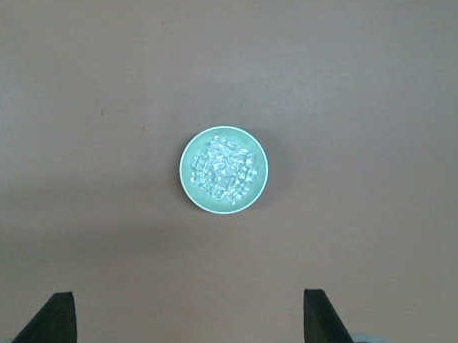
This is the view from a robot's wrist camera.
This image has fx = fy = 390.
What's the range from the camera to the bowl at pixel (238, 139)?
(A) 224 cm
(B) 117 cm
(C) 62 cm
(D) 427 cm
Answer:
C
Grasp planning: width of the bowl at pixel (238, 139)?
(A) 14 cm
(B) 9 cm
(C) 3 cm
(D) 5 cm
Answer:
A
